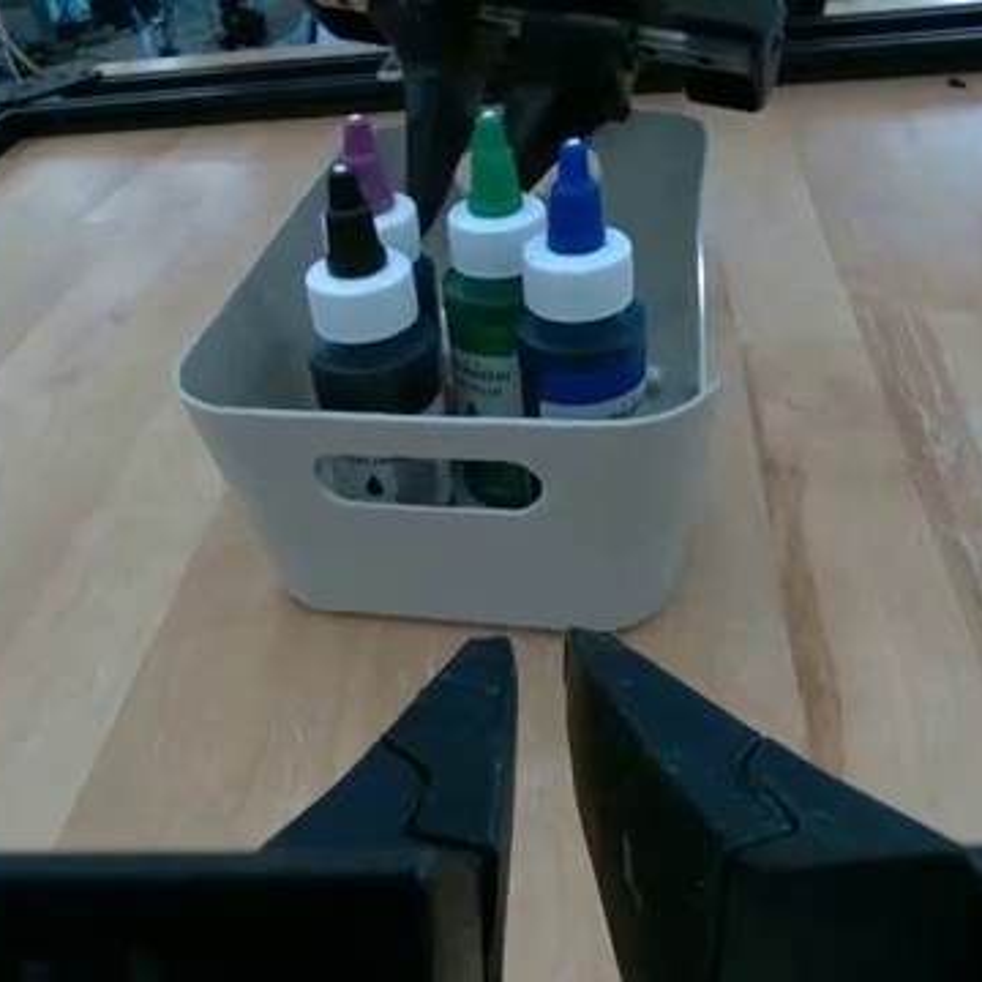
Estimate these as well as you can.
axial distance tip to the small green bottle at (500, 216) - 14.2 cm
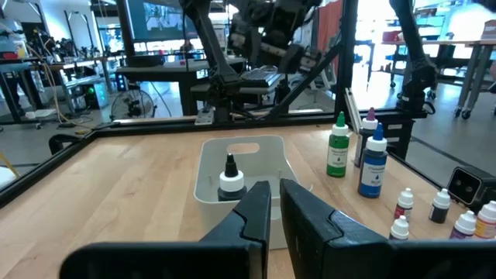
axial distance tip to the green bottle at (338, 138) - 32.6 cm
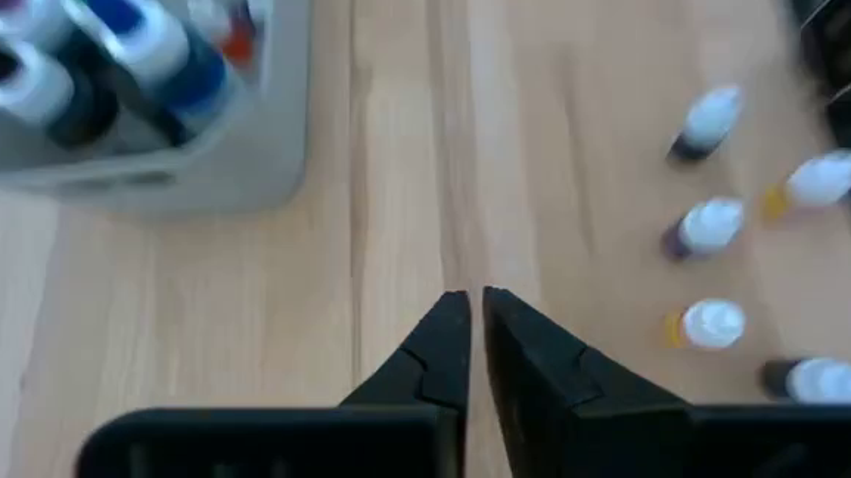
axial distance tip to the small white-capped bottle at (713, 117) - 9.1 cm
